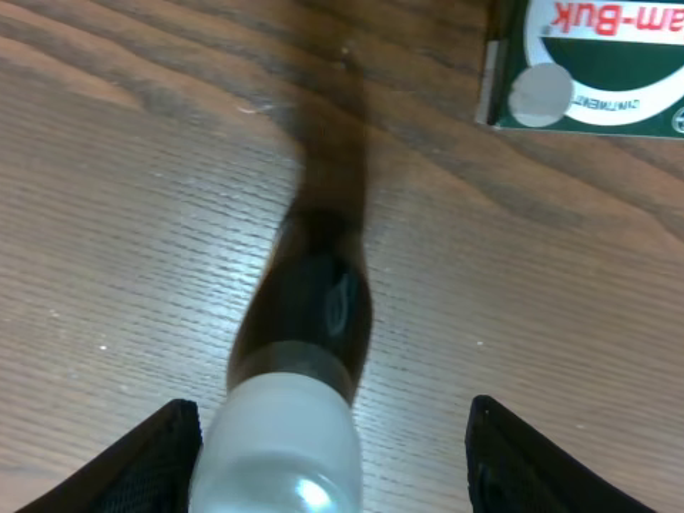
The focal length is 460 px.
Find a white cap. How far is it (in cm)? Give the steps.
Location: (281, 455)
Edge pixels: (204, 442), (358, 442)
Apparent span = 358 - 204 = 154 px
True span ≈ 2.7 cm
Distance from the camera = focal length · true span / apparent span = 460 · 2.7 / 154 = 8.1 cm
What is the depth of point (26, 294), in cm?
19.1
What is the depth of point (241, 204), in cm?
17.5
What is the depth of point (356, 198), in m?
0.17
